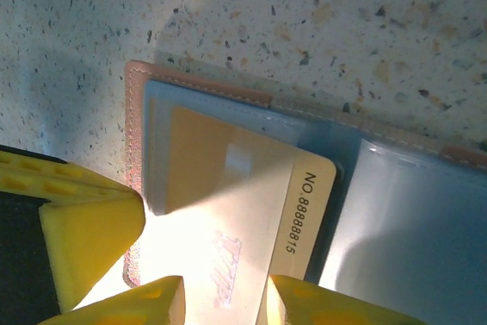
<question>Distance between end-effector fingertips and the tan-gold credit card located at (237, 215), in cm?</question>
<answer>2.4</answer>
